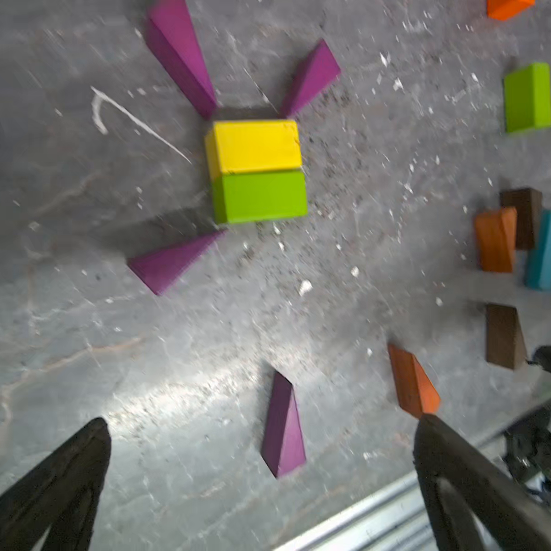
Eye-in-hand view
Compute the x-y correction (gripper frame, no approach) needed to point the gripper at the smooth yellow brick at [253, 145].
Left: 0.5 cm and up: 6.2 cm
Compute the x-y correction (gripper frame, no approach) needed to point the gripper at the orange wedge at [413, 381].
Right: 13.4 cm and down: 12.0 cm
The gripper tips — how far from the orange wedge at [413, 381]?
Approx. 22.5 cm
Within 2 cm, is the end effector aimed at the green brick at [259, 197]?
No
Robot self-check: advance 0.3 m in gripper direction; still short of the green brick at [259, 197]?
No
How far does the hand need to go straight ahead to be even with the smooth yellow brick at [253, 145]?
Approx. 14.8 cm
